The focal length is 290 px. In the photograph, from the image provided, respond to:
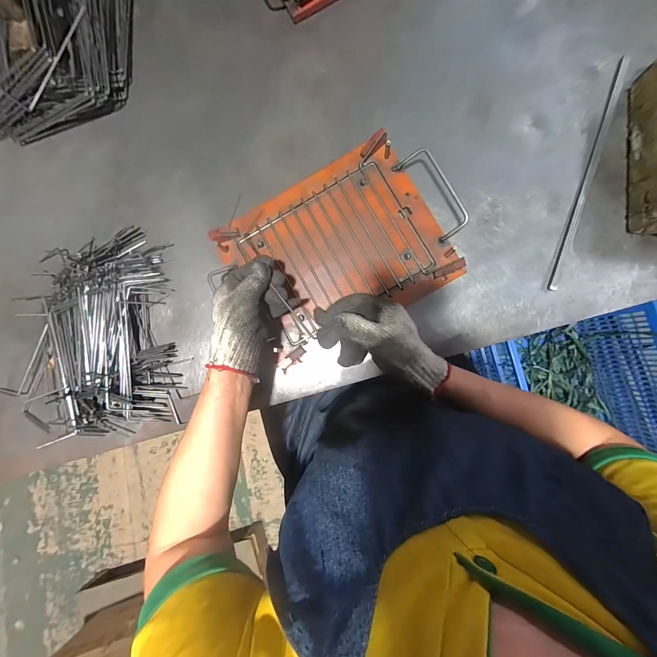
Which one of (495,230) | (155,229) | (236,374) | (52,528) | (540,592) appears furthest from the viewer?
(52,528)

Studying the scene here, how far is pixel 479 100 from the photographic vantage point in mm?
443

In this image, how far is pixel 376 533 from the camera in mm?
215

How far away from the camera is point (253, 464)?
1160 millimetres

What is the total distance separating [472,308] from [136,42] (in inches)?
29.01

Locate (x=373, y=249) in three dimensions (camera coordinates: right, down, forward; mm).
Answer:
(67, -118, 440)

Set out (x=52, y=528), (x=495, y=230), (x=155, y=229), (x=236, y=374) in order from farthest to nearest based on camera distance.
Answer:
1. (x=52, y=528)
2. (x=155, y=229)
3. (x=495, y=230)
4. (x=236, y=374)

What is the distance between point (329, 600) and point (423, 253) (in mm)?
401

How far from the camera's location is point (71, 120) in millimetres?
521

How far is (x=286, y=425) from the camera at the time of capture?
1.796 feet

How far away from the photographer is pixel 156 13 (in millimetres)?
519

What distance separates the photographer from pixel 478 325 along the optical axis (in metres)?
0.43

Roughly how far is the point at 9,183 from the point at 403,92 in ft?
2.31

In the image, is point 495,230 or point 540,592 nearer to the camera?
point 540,592

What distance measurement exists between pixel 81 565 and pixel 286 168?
1.71m

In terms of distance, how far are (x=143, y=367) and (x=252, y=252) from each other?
0.25m

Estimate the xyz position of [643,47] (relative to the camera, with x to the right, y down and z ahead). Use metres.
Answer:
(0.464, -0.414, 0.430)

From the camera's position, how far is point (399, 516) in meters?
0.22

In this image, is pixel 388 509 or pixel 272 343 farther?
pixel 272 343

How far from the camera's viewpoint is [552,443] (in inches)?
11.66

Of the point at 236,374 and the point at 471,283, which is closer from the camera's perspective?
the point at 236,374

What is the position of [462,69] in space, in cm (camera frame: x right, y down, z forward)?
(20.7, -39.9, 45.1)

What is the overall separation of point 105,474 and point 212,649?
1.41 metres
